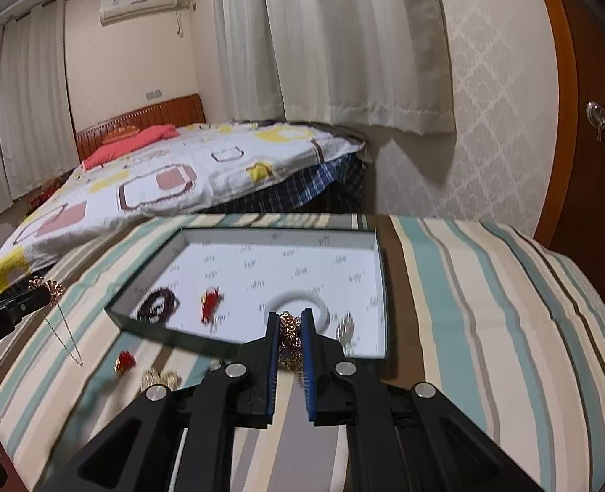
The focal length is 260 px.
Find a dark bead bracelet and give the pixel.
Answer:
[157, 307]

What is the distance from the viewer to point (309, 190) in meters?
0.900

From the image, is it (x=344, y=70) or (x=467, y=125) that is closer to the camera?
(x=467, y=125)

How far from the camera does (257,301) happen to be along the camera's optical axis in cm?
30.5

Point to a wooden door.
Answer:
[591, 136]

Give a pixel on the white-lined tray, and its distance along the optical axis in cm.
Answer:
[196, 237], 42.4 cm

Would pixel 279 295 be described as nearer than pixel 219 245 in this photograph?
Yes

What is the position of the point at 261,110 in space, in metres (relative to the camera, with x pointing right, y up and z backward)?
(-0.213, 0.738, -1.255)

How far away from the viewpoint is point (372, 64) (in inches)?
28.36

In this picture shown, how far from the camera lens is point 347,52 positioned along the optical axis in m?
0.734

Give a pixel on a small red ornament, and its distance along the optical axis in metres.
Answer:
[125, 361], 0.215 metres

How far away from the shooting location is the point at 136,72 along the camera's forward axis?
1774 mm

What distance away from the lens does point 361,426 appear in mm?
50

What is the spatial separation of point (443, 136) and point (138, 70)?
109.72 inches

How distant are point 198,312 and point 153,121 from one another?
2632 mm

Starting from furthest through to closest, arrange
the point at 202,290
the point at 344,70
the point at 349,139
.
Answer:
the point at 349,139 → the point at 344,70 → the point at 202,290

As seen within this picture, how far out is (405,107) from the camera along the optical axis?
678mm

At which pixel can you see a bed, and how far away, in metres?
(179,178), 0.744 metres

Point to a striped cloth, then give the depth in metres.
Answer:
[485,304], 0.261 metres

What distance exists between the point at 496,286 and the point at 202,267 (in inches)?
17.24

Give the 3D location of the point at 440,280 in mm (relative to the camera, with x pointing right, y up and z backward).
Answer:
(185, -44, -307)

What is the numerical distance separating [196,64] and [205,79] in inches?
12.67

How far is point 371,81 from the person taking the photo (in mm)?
768
